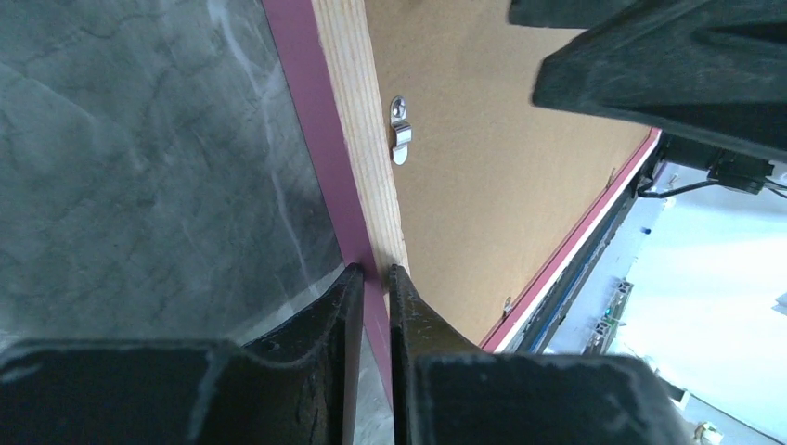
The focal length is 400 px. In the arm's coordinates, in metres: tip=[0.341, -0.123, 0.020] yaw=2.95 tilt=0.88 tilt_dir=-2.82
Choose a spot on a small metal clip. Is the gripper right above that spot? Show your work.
Small metal clip: at (403, 129)
Spot straight below the gripper: (355, 259)
Error right in the picture ≈ 0.019 m
Error up in the picture ≈ 0.050 m
Picture right, in the arm's axes = (cos(yaw), sin(yaw)) = (cos(2.95), sin(2.95)) = (-0.982, 0.190)
Picture up, in the arm's axes = (-sin(yaw), cos(yaw)) = (-0.190, -0.982)
Move = error right × picture right + error up × picture up = 0.019 × (-0.982, 0.190) + 0.050 × (-0.190, -0.982) = (-0.028, -0.045) m
Target = tip + move = (0.341, -0.123) + (-0.028, -0.045) = (0.313, -0.168) m
Distance to move = √((-0.028)² + (-0.045)²) = 0.053 m
Lined up (within 0.02 m)? 0.053 ≥ 0.02, so no
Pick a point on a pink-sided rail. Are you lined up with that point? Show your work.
Pink-sided rail: at (509, 324)
Spot straight below the gripper: (355, 259)
Error right in the picture ≈ 0.145 m
Error up in the picture ≈ -0.125 m
Picture right, in the arm's axes = (cos(yaw), sin(yaw)) = (cos(2.95), sin(2.95)) = (-0.982, 0.190)
Picture up, in the arm's axes = (-sin(yaw), cos(yaw)) = (-0.190, -0.982)
Move = error right × picture right + error up × picture up = 0.145 × (-0.982, 0.190) + (-0.125) × (-0.190, -0.982) = (-0.119, 0.150) m
Target = tip + move = (0.341, -0.123) + (-0.119, 0.150) = (0.222, 0.027) m
Distance to move = √((-0.119)² + 0.150²) = 0.191 m
Lined up (within 0.02 m)? 0.191 ≥ 0.02, so no
